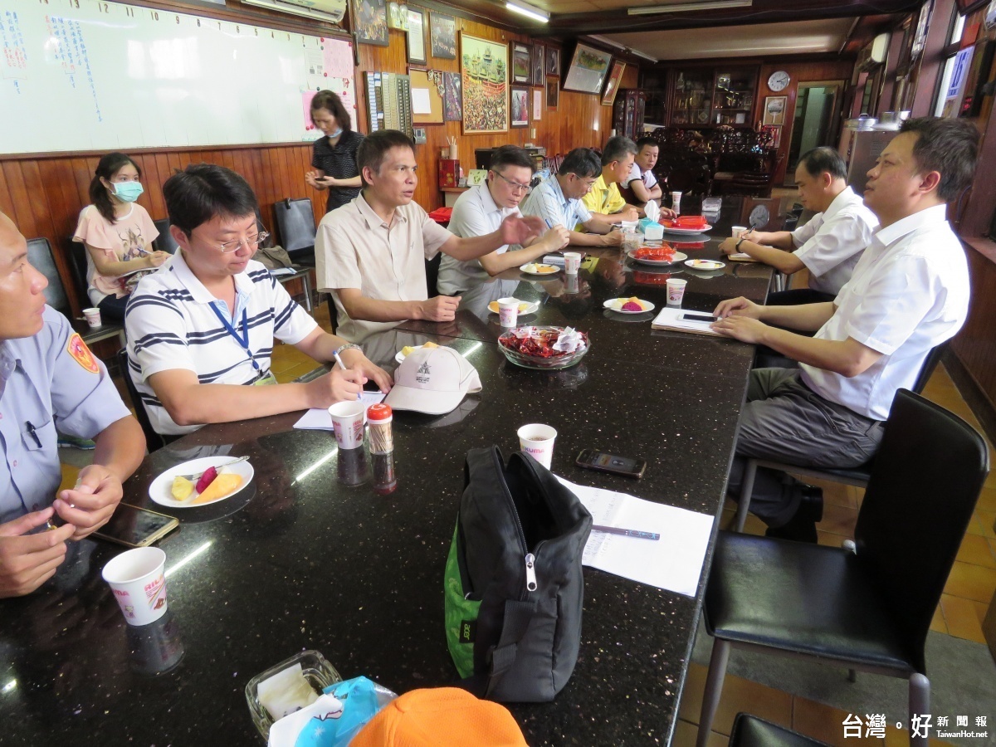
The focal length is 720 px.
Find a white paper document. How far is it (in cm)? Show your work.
Position in the image: (642, 553)
Opposite edges: (559, 479), (700, 564)
Apparent size = √((700 − 559)² + (564 − 479)²) = 165 px
Real size ≈ 23.5 cm
Depth = focal length × real size / apparent size = 720 × 23.5 / 165 = 102.5 cm
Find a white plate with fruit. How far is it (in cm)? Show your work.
Position in the image: (211, 488)
Opposite edges: (148, 494), (253, 470)
Apparent size = √((253 − 148)² + (494 − 470)²) = 108 px
Real size ≈ 16.9 cm
Depth = focal length × real size / apparent size = 720 × 16.9 / 108 = 112.7 cm
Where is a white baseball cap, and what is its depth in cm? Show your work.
Position in the image: (432, 380)
Opposite edges: (384, 399), (476, 369)
Apparent size = √((476 − 384)² + (399 − 369)²) = 97 px
Real size ≈ 19.1 cm
Depth = focal length × real size / apparent size = 720 × 19.1 / 97 = 141.8 cm
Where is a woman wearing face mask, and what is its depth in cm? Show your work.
Position in the image: (116, 235)
Opposite edges: (114, 320), (116, 153)
Apparent size = √((116 − 114)² + (320 − 153)²) = 167 px
Real size ≈ 66.7 cm
Depth = focal length × real size / apparent size = 720 × 66.7 / 167 = 287.6 cm
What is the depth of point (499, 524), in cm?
75.6
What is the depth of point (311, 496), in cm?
112.7
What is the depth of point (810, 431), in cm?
168.5
